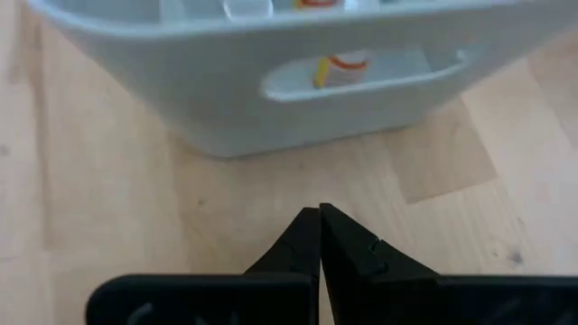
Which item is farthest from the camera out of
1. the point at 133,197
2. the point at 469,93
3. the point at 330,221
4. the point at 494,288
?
the point at 469,93

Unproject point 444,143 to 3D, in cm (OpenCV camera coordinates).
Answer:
(7.2, -1.0, 13.6)

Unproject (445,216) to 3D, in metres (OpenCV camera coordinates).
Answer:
(0.067, 0.022, 0.126)

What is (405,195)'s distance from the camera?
0.127m

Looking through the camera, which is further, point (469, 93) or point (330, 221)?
point (469, 93)

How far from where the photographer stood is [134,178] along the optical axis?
0.386 ft

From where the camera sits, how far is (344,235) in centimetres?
7.9

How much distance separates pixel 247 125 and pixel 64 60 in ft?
0.330

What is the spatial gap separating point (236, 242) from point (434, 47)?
9.2 cm

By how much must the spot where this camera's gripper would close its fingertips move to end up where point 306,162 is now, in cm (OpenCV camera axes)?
(-0.4, -2.0, 1.8)

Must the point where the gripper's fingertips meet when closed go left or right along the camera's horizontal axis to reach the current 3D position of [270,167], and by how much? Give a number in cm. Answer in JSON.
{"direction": "left", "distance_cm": 1.9}

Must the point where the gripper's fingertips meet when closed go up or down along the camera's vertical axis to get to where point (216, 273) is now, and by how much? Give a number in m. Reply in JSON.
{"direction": "down", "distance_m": 0.022}

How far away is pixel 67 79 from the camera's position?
128 millimetres

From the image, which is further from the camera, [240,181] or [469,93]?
[469,93]

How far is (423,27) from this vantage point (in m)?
0.061

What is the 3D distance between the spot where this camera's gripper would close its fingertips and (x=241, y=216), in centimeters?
3.1

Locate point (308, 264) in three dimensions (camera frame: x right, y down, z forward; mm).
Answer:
(4, 21, 63)

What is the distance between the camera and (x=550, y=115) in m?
0.147

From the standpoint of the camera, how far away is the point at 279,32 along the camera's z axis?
52 mm

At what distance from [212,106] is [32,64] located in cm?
11.2

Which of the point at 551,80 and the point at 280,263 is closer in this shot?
the point at 280,263

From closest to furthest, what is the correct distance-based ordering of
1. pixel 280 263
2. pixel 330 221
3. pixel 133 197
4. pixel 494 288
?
pixel 494 288 → pixel 280 263 → pixel 330 221 → pixel 133 197

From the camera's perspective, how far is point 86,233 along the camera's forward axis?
110 millimetres

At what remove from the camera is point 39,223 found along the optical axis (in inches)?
4.31

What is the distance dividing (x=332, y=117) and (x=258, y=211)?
0.047 meters

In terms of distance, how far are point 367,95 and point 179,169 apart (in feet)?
0.258

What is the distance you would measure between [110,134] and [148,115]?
1.7 centimetres
